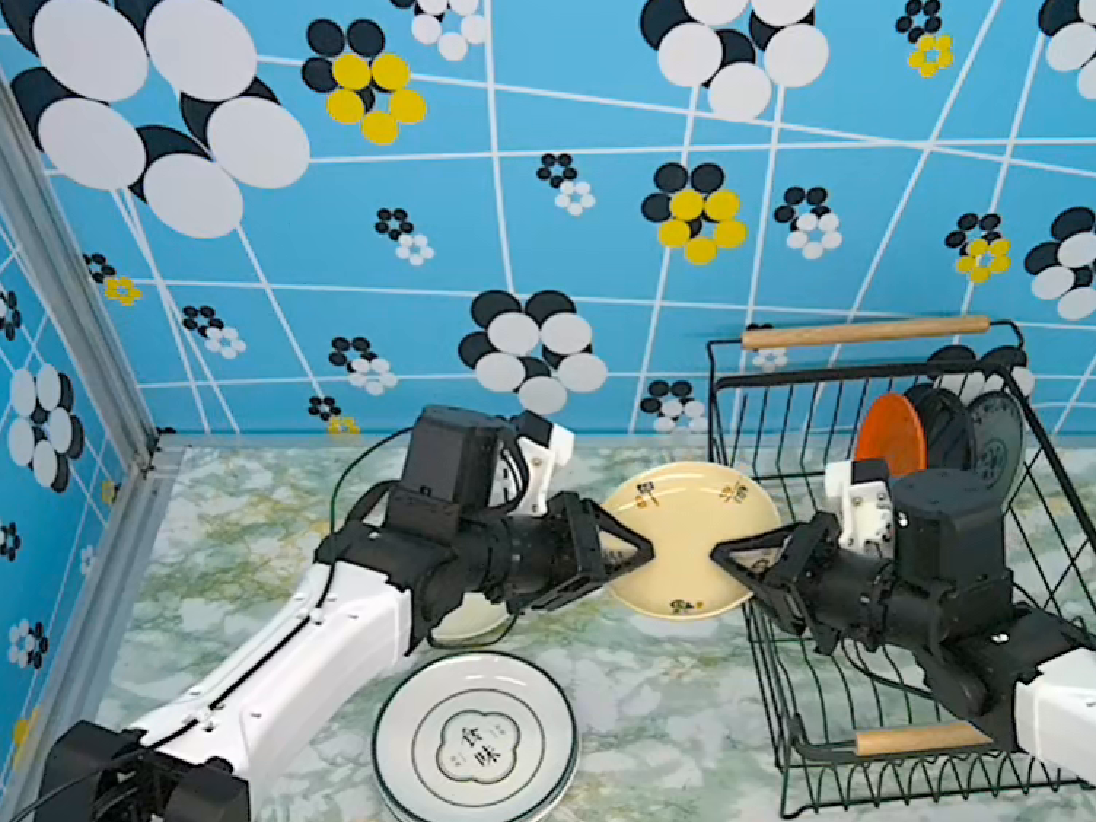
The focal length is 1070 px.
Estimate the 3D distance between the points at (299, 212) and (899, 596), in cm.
69.0
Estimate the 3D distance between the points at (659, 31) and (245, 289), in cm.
48.9
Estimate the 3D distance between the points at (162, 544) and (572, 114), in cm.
60.8
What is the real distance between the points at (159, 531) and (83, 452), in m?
0.119
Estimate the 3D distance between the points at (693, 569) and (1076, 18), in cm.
57.4
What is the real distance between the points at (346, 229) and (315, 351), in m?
0.170
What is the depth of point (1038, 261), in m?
1.094
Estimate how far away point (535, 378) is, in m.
1.205
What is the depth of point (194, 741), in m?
0.497
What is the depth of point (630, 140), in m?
0.981
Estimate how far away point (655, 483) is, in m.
0.877
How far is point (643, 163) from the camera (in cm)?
101.2
